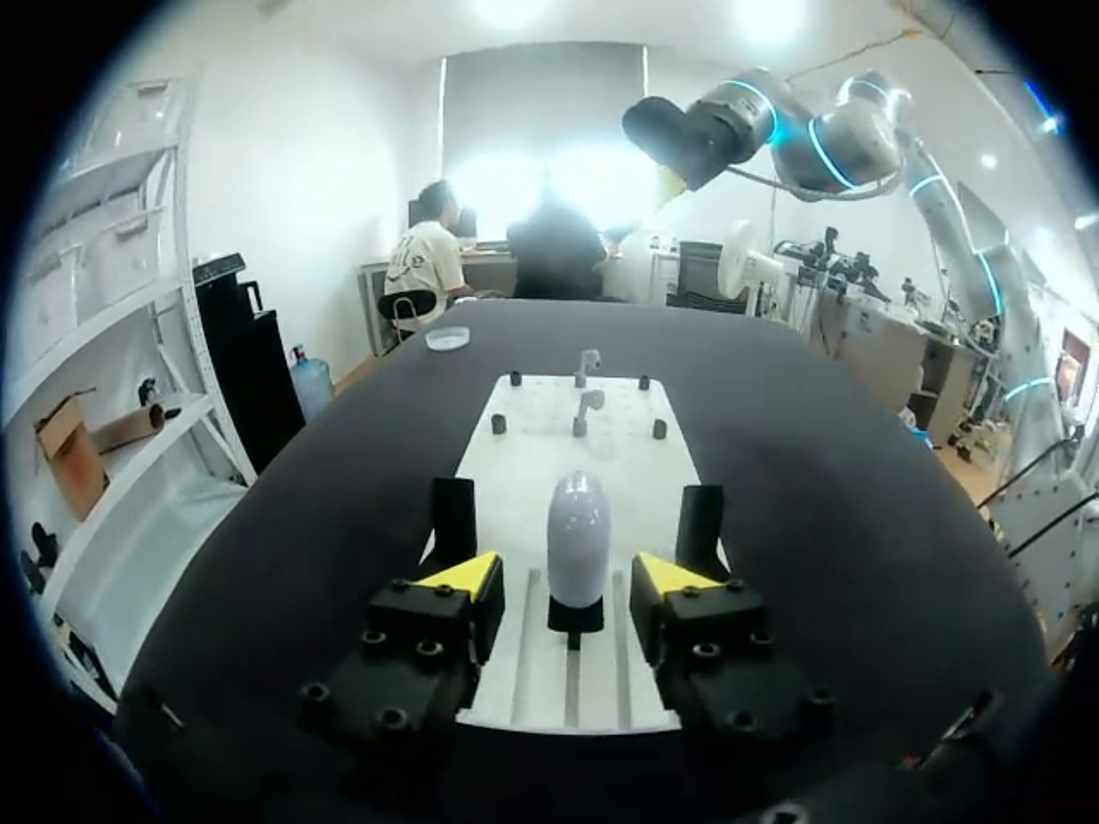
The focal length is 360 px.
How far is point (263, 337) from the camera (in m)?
1.029
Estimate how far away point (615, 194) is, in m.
2.259
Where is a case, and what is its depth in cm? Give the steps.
Location: (579, 536)
Endpoints: (546, 559), (608, 559)
Span in the image = 608 - 546 = 62 px
Real span ≈ 2.2 cm
Depth = focal length · real span / span in the image = 360 · 2.2 / 62 = 12.8 cm
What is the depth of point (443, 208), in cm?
156.0
